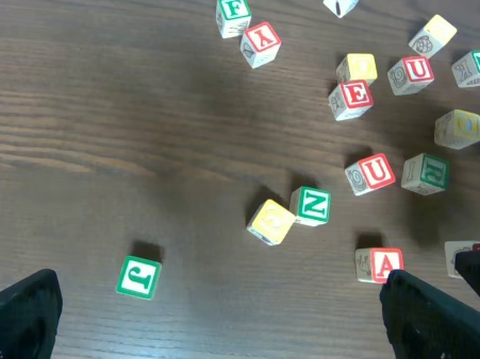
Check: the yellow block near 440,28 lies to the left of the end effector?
No
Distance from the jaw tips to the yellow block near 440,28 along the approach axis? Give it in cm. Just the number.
34.5
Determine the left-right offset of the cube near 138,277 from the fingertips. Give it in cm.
6.6 left
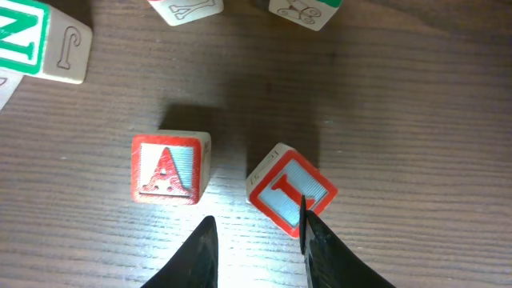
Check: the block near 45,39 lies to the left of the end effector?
Yes
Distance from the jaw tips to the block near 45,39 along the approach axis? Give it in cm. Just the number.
4.1
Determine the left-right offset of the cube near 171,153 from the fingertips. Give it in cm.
3.5 left
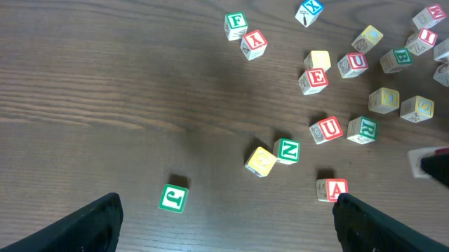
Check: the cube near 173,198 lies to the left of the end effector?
Yes
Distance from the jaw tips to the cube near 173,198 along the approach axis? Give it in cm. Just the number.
14.5
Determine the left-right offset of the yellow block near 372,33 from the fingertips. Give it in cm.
24.8 right
